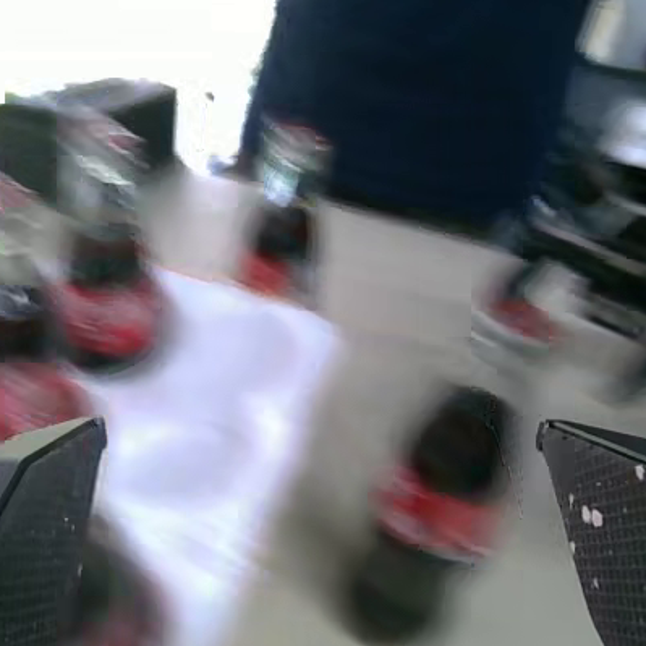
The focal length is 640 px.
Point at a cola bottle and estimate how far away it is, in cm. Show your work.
Pixel: (437, 501)
Edges: (376, 500), (493, 536)
Span in the image = sqrt((493 - 376)^2 + (536 - 500)^2) = 122 px
True span ≈ 4.9 cm
Depth = focal length * true span / span in the image = 640 * 4.9 / 122 = 25.7 cm
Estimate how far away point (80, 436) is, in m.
0.09
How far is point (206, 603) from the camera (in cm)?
20.2
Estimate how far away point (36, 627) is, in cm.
7.4
